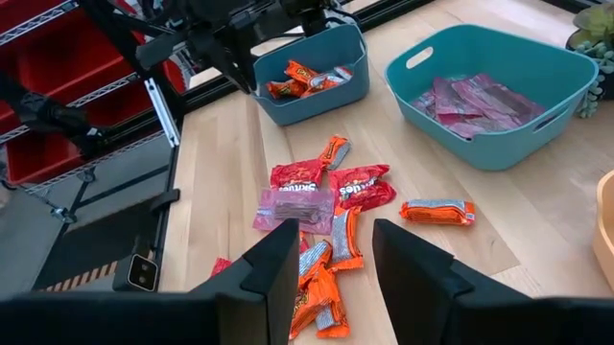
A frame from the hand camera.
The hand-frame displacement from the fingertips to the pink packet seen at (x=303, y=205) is 18 mm to the left, 129 mm down and 279 mm forward.
